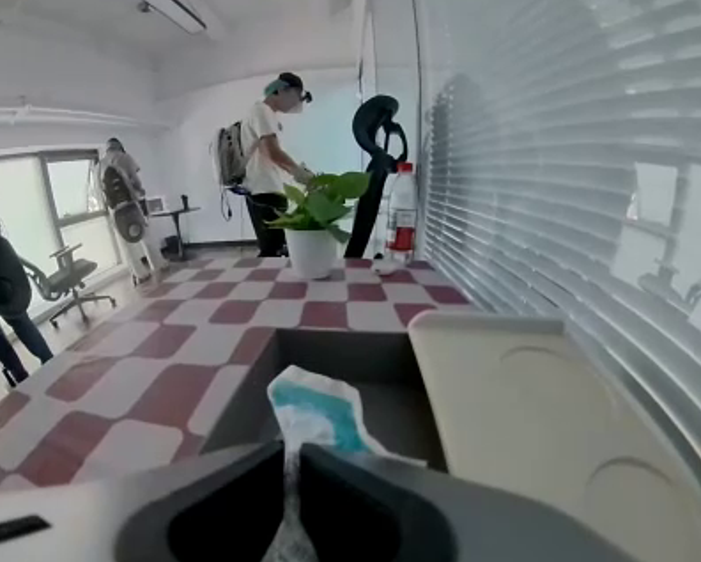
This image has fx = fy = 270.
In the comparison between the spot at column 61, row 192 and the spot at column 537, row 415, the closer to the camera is the spot at column 537, row 415.
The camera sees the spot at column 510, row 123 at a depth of 0.372 meters.
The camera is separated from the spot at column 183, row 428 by 0.174 meters.
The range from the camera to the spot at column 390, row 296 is 0.458 meters.
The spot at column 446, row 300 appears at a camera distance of 0.451 meters.
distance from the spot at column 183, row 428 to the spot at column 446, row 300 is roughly 0.419 meters
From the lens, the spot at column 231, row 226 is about 4.126 meters away.
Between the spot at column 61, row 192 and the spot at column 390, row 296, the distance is 4.144 meters.
